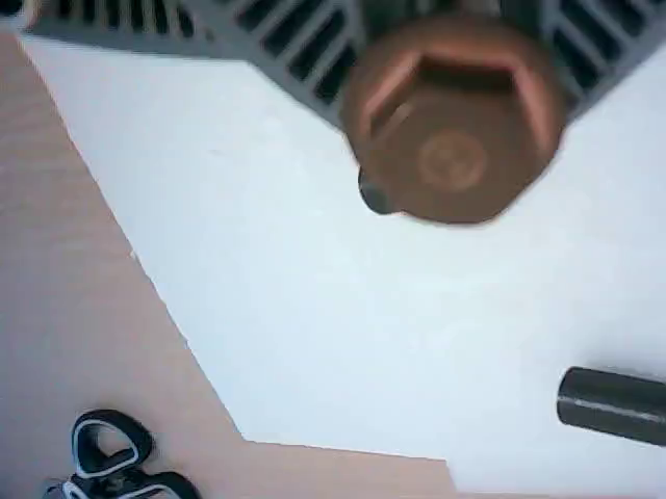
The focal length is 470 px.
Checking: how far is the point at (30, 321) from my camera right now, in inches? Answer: 7.8 inches
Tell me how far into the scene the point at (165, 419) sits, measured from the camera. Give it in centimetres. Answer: 19.5 centimetres
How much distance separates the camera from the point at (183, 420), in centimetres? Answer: 19.5 centimetres
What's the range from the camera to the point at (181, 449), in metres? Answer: 0.195 metres
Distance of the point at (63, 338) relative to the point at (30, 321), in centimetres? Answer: 1.6 centimetres
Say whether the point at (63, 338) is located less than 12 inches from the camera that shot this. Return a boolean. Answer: True
